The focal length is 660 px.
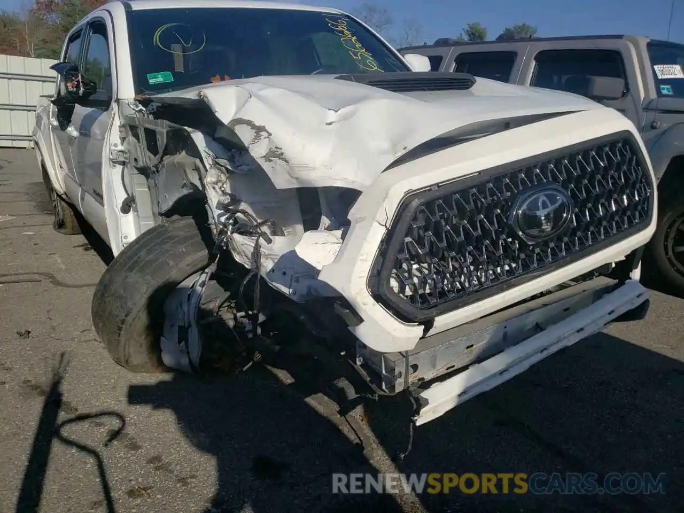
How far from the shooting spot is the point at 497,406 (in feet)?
11.0

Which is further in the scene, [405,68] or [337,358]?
[405,68]

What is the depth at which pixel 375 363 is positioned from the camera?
7.65 feet

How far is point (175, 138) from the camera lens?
10.6 feet

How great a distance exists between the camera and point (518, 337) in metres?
2.70

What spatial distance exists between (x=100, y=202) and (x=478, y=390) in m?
2.95

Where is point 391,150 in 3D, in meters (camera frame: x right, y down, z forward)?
(0.17, -0.36, 2.24)

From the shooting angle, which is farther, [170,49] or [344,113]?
[170,49]

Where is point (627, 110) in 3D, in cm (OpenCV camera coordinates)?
(234, -120, 544)

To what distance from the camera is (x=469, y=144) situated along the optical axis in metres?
2.34

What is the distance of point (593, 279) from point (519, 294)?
0.85m

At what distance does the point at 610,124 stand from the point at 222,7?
2615mm

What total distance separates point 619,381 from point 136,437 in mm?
2543

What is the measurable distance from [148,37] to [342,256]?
2461 mm

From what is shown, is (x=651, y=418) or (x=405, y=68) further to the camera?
(x=405, y=68)

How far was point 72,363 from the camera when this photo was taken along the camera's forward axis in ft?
12.5

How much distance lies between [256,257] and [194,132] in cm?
69

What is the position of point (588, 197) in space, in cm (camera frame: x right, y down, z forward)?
(96, -23, 260)

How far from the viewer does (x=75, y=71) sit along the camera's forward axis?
14.2 ft

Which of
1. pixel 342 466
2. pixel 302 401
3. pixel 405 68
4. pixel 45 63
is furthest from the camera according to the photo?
pixel 45 63

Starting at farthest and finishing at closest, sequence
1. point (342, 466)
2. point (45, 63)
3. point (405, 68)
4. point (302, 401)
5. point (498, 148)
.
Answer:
point (45, 63) → point (405, 68) → point (302, 401) → point (342, 466) → point (498, 148)

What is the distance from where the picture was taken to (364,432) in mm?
3111

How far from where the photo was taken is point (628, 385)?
360cm
